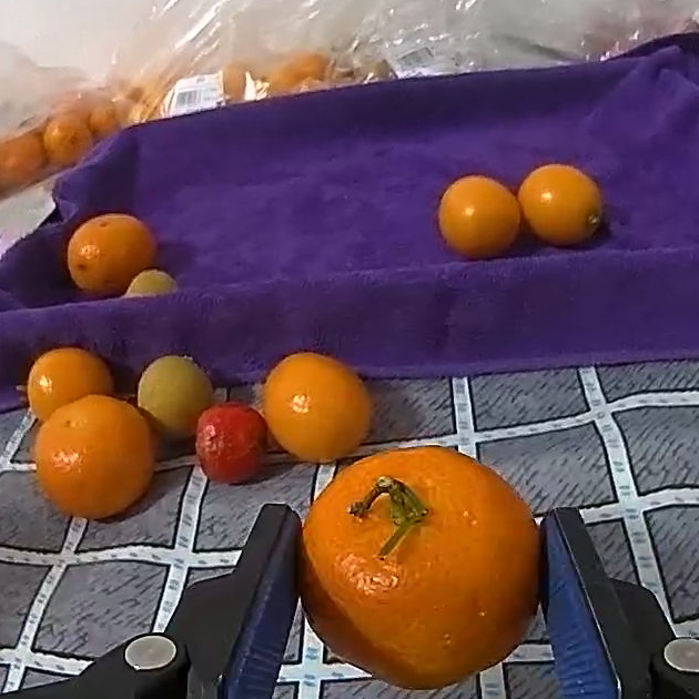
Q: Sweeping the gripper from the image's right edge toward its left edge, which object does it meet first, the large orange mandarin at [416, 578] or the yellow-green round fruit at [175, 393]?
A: the large orange mandarin
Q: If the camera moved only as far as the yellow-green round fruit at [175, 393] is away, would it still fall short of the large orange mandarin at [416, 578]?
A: no
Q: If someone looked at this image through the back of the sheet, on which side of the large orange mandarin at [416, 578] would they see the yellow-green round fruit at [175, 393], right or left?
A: right
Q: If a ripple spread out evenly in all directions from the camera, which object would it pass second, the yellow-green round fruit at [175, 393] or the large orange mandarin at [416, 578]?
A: the yellow-green round fruit
